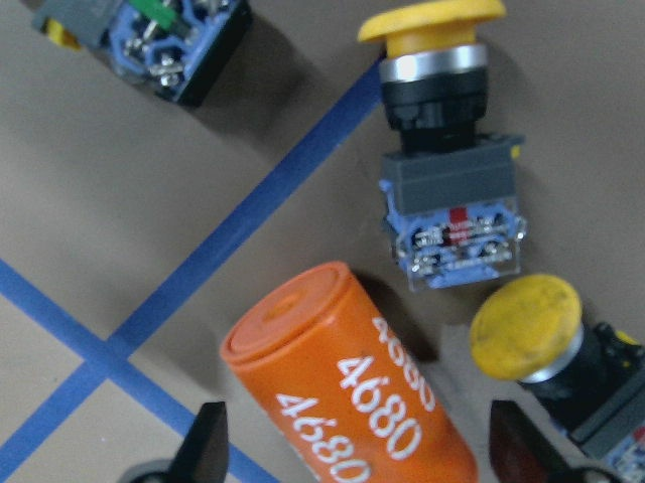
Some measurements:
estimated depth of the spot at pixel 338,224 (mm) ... 157
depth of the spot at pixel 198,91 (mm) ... 131
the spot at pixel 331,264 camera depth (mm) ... 150
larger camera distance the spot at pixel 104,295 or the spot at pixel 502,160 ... spot at pixel 104,295
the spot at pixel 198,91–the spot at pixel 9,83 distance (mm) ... 61
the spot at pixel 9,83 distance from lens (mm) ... 140
